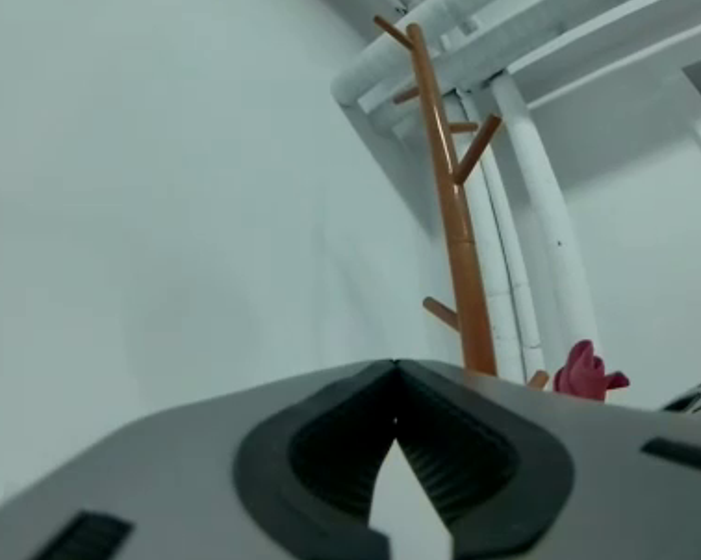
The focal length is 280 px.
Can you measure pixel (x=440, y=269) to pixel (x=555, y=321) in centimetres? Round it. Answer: about 50 centimetres
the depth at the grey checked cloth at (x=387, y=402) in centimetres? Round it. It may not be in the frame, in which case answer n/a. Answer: n/a
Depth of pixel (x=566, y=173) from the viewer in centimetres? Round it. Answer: about 71 centimetres
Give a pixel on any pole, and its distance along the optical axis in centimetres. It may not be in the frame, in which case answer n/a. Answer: (x=451, y=217), 30 centimetres
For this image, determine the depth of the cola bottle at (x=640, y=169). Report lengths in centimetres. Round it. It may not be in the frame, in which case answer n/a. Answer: n/a
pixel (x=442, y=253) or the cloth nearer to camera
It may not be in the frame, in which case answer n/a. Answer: the cloth
